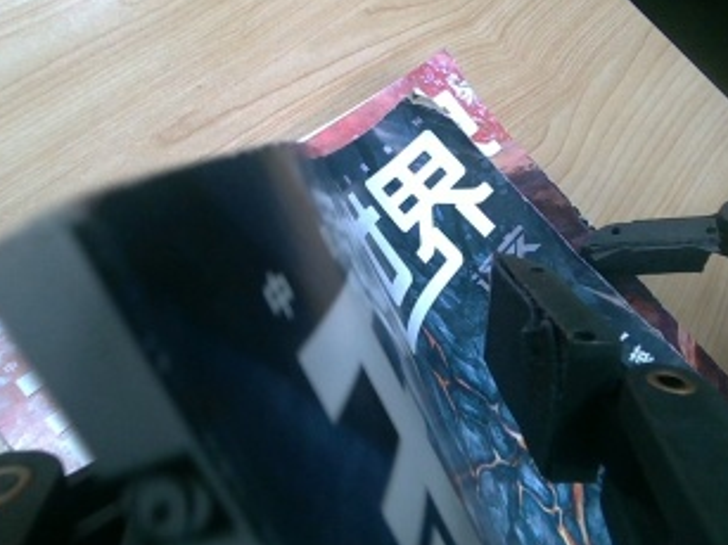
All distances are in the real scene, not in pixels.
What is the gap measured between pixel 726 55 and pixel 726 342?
0.192 metres

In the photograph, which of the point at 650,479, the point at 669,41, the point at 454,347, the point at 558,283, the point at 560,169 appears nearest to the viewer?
the point at 650,479

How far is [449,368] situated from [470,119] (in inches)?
3.83

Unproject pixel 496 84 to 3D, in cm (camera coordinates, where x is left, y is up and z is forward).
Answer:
(-6.3, 9.0, 24.4)

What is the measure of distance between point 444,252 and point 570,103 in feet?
0.474

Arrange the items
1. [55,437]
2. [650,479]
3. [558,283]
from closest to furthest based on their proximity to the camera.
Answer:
[650,479]
[558,283]
[55,437]

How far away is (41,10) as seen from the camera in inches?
7.10

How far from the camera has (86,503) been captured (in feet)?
0.205

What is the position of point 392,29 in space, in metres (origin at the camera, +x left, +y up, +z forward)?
(-0.013, 0.111, 0.233)

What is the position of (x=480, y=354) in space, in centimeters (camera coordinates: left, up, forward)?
(-3.4, -2.4, 15.3)

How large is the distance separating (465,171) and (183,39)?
0.394 ft

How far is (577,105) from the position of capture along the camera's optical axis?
258 mm

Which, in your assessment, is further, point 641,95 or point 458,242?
point 641,95

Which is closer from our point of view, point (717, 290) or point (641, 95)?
point (717, 290)

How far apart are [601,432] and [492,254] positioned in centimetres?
9.6

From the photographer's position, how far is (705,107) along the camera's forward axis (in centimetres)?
29.4

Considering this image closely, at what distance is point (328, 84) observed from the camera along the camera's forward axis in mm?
212

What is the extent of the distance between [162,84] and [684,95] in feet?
0.912

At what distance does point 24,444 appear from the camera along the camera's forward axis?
0.388 ft

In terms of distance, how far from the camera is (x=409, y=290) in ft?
0.509

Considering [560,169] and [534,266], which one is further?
[560,169]

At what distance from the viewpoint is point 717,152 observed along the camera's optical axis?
28.4 cm

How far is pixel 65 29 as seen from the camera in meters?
0.181
